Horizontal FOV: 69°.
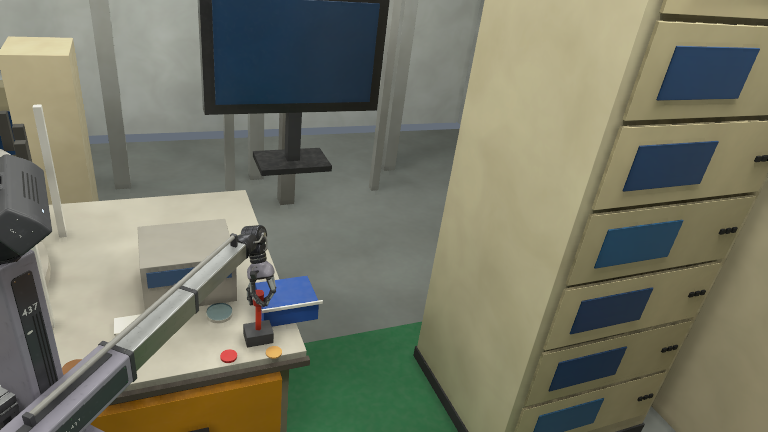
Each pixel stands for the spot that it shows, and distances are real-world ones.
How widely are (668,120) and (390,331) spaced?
2.141 metres

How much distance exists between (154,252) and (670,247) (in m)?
2.022

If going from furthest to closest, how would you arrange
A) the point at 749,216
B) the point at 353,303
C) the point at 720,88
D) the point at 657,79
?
the point at 353,303
the point at 749,216
the point at 720,88
the point at 657,79

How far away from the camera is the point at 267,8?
2.970 m

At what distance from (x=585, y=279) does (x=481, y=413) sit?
950mm

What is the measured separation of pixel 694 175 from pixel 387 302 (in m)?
2.174

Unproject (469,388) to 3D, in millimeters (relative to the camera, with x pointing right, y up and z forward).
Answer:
(423, -854, 2779)

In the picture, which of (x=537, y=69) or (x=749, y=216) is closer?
(x=537, y=69)

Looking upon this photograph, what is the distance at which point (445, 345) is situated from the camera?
2976 mm

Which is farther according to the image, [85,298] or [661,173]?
[85,298]

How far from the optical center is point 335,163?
5551 mm

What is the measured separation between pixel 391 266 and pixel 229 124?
5.298 feet

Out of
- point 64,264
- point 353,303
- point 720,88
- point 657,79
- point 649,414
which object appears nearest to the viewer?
point 657,79

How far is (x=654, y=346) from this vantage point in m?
2.593

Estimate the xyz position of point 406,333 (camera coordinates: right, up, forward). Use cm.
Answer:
(14.1, -73.6, 351.7)

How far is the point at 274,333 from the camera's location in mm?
2176

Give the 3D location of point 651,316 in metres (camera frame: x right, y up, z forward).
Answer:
(1.166, -0.438, 2.448)

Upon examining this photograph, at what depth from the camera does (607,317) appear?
7.581ft

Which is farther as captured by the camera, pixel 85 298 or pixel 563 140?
pixel 85 298

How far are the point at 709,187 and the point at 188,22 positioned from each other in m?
4.709

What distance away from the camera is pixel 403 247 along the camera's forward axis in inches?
172.36

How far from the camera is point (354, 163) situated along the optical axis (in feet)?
18.379

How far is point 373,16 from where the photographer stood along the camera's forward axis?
3.206 metres
